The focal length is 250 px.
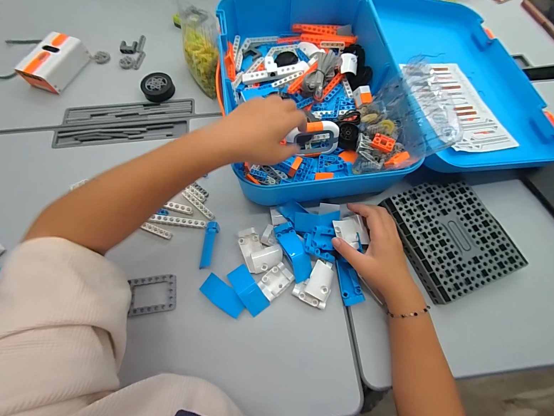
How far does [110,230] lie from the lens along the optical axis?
0.892ft

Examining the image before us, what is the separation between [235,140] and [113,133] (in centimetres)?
32.4

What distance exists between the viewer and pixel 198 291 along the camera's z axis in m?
0.38

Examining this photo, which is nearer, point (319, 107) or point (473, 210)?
point (473, 210)

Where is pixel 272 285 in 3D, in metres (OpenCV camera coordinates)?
(-0.007, 0.116, 0.378)

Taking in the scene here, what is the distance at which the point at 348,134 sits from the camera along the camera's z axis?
1.436 feet

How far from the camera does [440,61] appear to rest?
506 millimetres

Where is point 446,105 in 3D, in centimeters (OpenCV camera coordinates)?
(30.4, -18.3, 45.2)

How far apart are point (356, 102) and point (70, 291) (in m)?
0.49

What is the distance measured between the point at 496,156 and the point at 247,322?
0.47 meters

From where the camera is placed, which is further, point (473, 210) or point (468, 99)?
point (468, 99)

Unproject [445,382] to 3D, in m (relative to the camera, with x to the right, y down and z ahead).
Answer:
(0.204, 0.212, 0.307)

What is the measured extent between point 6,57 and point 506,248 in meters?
0.98

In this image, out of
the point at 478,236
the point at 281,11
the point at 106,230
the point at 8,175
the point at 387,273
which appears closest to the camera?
the point at 106,230

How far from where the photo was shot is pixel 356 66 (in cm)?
48.9

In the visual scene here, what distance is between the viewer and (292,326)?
365mm

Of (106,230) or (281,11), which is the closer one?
(106,230)

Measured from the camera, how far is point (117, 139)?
46.3 cm

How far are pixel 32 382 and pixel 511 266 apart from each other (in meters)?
0.54

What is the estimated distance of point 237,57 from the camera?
505mm

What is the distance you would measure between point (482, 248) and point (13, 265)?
561mm

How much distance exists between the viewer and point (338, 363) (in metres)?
0.35

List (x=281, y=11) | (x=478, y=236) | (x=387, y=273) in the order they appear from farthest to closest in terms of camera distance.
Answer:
(x=281, y=11) → (x=478, y=236) → (x=387, y=273)
